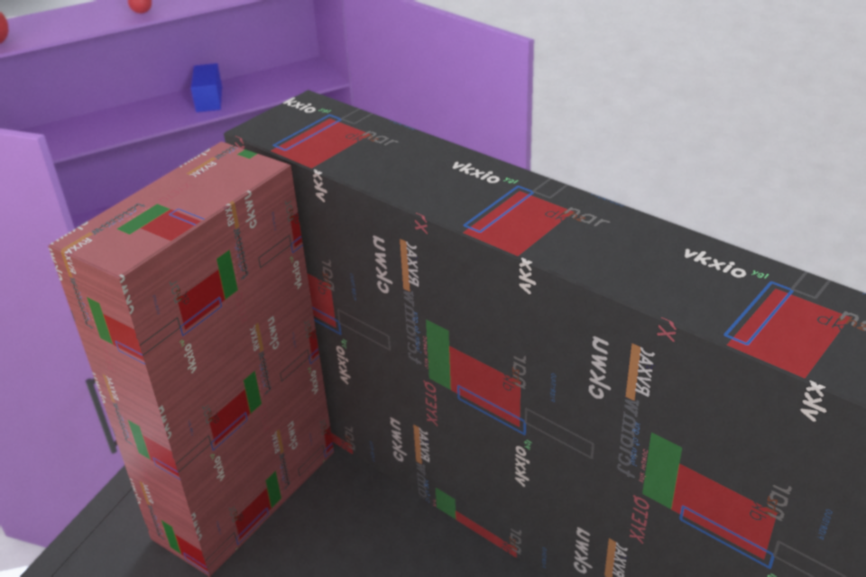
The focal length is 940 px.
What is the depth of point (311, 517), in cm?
46.1
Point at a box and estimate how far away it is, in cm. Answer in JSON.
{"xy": [203, 346], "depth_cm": 37.9}
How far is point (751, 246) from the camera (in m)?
2.761
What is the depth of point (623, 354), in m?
0.324
